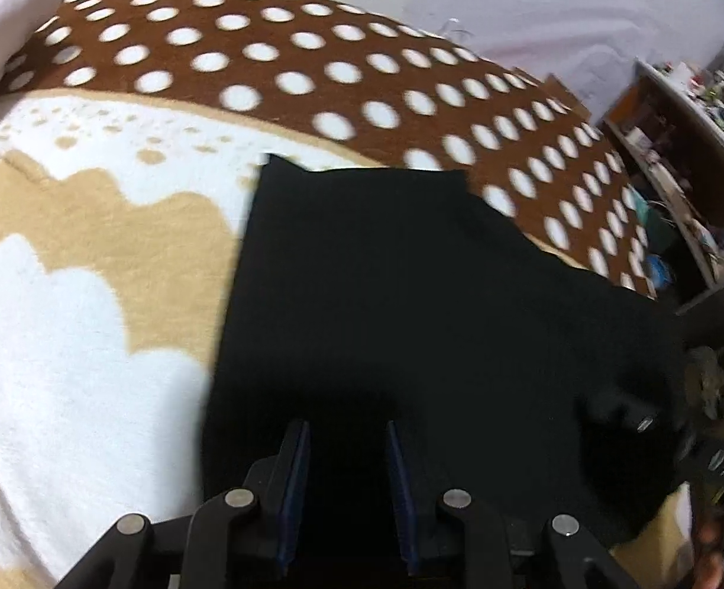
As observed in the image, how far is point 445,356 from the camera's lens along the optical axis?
0.165 metres

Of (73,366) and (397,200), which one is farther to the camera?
(397,200)

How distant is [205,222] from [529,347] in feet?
0.604

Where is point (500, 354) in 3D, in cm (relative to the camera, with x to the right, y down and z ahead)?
(7.2, 3.0, 17.8)

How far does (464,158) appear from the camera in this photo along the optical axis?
257 mm

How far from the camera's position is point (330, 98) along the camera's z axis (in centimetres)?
23.2

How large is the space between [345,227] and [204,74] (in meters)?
0.162

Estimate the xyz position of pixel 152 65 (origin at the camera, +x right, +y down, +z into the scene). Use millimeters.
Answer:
(-147, -172, 194)

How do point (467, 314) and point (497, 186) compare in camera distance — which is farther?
point (497, 186)

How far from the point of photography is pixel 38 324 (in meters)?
0.112

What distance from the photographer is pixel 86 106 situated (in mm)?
165

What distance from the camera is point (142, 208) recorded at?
15.6 cm

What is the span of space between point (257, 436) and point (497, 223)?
0.182m

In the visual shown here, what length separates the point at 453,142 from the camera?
259mm

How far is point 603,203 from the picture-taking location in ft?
1.084

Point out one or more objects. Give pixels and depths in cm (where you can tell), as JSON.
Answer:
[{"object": "cluttered shelf", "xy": [707, 163]}, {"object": "blanket", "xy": [55, 312], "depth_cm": 11.8}, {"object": "black pants", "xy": [410, 306], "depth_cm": 17.0}]

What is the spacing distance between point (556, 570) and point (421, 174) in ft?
0.665
